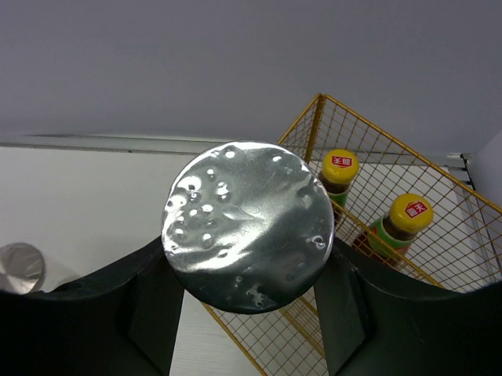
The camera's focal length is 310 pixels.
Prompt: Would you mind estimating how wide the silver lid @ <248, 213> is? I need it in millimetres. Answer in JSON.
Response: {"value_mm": 54}

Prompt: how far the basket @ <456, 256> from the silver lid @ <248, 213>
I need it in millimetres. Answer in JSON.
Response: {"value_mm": 489}

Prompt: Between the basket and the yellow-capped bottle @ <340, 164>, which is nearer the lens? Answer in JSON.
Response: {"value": "yellow-capped bottle"}

